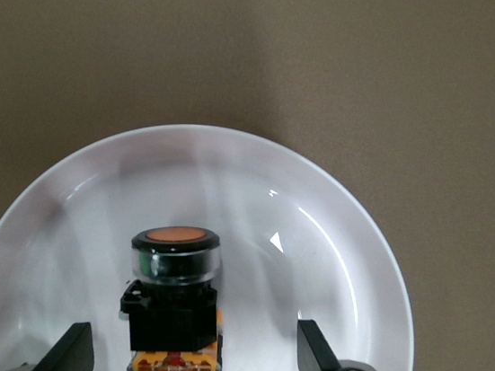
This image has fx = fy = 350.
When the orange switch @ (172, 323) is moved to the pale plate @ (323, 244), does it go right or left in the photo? Right
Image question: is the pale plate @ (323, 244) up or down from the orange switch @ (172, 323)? Up
